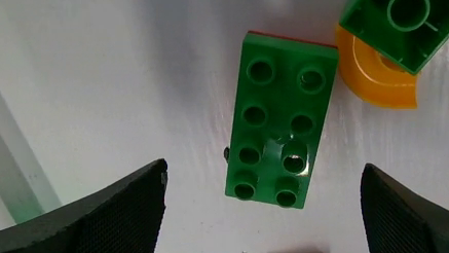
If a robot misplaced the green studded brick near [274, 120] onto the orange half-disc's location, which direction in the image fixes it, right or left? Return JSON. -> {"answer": "left"}
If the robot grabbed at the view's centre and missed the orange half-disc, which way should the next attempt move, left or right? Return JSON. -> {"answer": "right"}
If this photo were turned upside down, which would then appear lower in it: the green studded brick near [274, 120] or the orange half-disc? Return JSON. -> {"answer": "the orange half-disc"}
